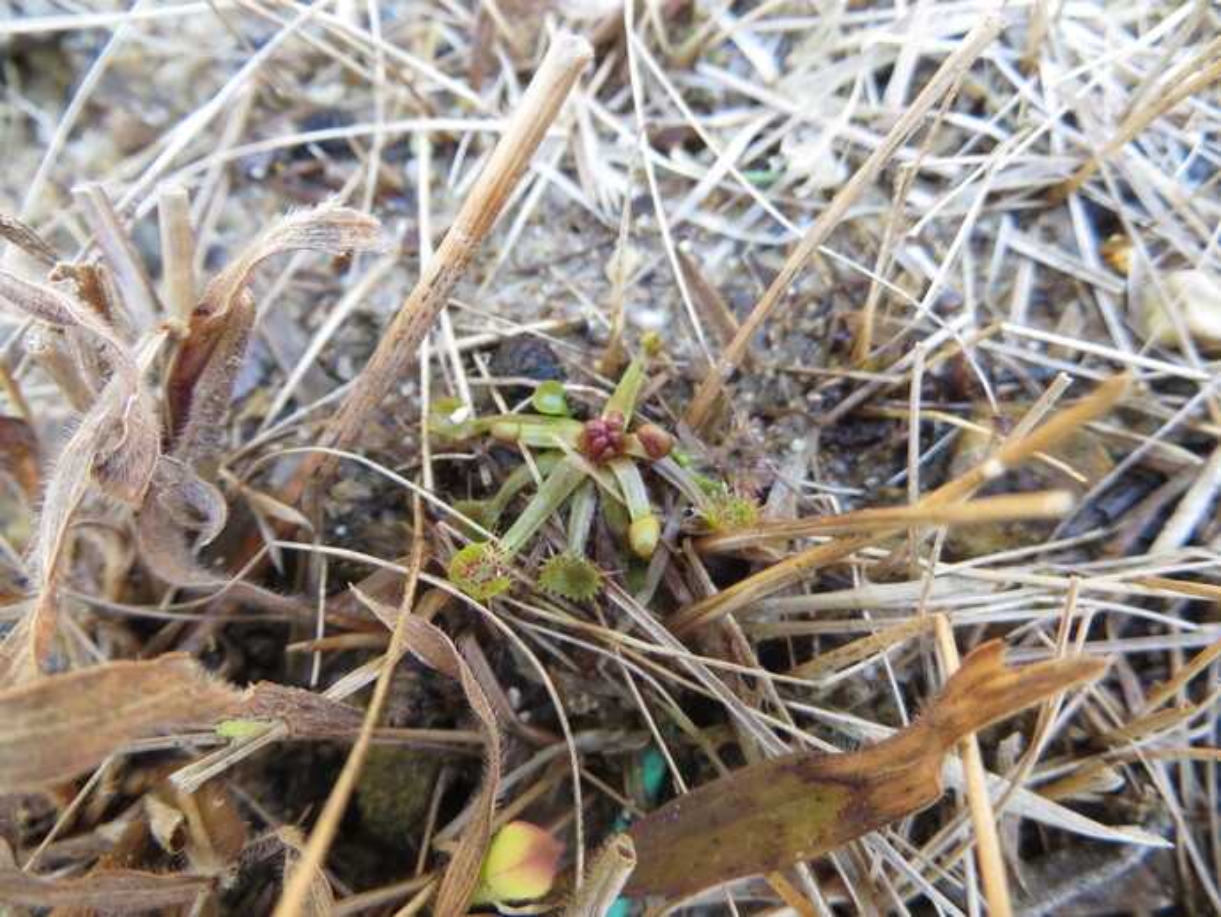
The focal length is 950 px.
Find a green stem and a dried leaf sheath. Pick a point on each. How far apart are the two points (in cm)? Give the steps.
Green stem: pixel (544, 503), depth ≈ 6.4 cm
Dried leaf sheath: pixel (832, 783), depth ≈ 5.5 cm
Gap across the image ≈ 2.3 cm
Depth gap = 6.4 - 5.5 = 0.9 cm
Total distance = √(gap across the image² + depth gap²) = √(2.3² + 0.9²) = 2.5 cm
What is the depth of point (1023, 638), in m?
0.066
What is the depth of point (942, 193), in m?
0.076
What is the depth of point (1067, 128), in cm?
7.7
